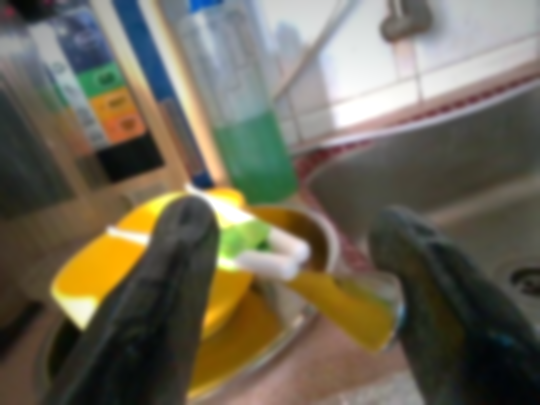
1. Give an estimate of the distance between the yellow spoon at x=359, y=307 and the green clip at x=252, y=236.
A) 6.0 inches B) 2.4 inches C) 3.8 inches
B
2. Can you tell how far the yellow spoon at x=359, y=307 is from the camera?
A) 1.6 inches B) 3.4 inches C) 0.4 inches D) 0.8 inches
B
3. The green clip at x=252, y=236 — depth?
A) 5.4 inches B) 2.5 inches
A
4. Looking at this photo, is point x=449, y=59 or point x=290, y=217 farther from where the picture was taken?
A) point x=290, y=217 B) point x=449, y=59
B
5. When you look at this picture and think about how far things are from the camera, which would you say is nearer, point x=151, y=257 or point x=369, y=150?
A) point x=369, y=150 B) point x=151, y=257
B
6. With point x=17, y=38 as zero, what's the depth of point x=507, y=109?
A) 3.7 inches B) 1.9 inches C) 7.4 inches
C
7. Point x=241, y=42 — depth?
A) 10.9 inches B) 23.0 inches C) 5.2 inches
A
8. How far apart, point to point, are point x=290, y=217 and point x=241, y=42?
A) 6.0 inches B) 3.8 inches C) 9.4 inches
A
